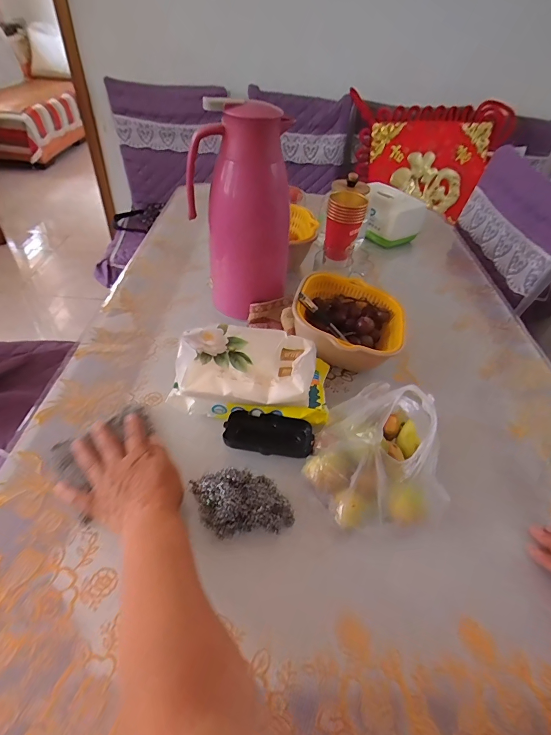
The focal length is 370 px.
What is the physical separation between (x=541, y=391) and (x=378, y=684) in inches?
19.69

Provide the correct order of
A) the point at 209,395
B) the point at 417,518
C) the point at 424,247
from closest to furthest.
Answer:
the point at 417,518
the point at 209,395
the point at 424,247

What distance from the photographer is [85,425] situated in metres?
0.473

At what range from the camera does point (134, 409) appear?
0.486 m

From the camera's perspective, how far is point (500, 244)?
0.955 meters

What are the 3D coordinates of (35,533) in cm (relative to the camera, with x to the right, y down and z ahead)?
(-24.9, 17.2, 38.5)

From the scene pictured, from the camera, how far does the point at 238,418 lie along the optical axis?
1.585 ft

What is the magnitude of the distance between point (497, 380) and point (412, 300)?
0.226 metres

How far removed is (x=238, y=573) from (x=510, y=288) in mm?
886

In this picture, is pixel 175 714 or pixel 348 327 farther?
pixel 348 327

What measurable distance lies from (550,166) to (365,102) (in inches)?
32.34

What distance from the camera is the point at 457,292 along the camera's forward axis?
0.809 metres

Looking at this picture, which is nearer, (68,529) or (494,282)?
(68,529)

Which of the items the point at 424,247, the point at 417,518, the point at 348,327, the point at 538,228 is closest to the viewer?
the point at 417,518

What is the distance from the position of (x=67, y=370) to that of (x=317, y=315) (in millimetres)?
381

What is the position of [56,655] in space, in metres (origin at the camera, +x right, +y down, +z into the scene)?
(-0.188, 0.246, 0.317)

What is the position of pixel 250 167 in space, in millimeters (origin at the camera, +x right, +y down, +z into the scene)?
(-35, -282, 523)

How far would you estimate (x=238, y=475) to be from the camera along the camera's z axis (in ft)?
1.321

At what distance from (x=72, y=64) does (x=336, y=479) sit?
5.769 feet

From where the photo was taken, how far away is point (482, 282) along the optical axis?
2.836 feet

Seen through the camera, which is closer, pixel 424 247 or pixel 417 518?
pixel 417 518

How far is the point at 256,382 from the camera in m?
0.459

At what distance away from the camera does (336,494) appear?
39.2 centimetres
